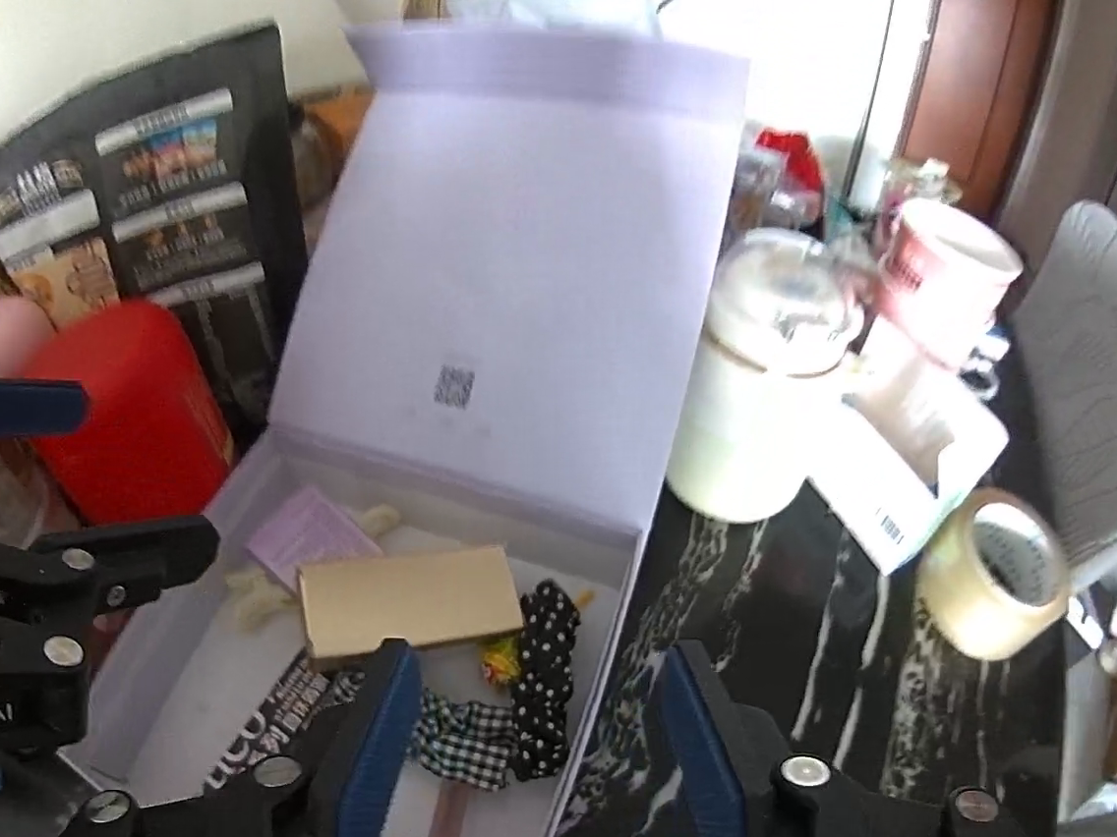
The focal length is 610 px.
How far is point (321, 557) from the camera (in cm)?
28.8
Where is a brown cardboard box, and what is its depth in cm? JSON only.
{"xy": [452, 596], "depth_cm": 27.1}
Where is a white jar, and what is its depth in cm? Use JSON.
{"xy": [786, 317], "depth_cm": 25.0}
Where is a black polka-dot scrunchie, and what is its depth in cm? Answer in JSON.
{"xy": [540, 698], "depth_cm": 25.1}
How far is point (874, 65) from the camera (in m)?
0.560
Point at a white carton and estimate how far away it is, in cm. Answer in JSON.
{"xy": [906, 441], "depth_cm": 31.5}
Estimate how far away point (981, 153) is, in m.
2.396
